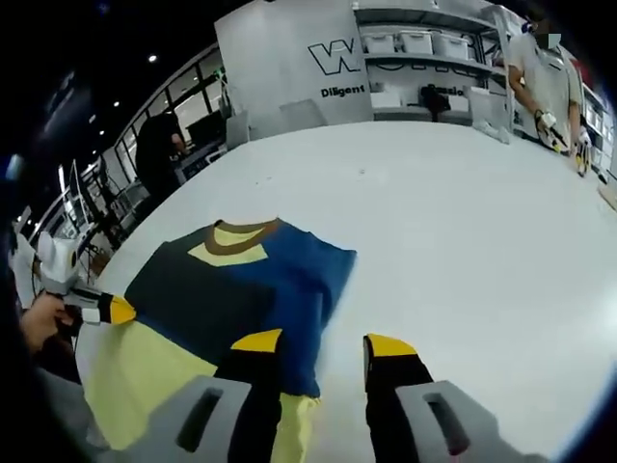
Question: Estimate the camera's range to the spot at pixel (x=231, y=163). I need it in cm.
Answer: 67.4

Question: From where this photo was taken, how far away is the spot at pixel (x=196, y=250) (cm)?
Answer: 27.5

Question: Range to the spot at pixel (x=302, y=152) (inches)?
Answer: 21.4

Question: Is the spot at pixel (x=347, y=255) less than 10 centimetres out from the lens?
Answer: No.

